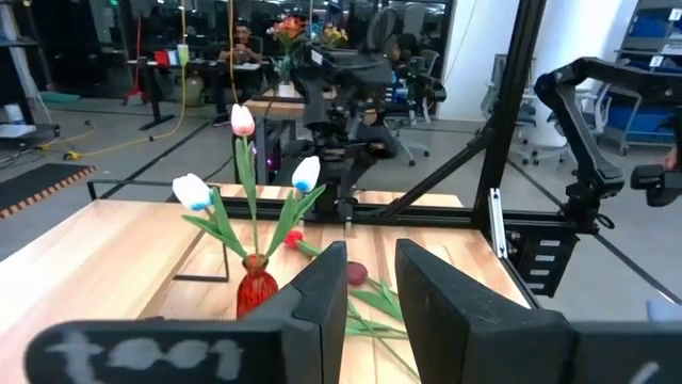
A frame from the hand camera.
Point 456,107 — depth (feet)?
15.3
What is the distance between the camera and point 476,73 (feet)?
14.6
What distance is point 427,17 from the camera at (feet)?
14.2
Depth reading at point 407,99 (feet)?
7.5
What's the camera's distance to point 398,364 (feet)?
1.5
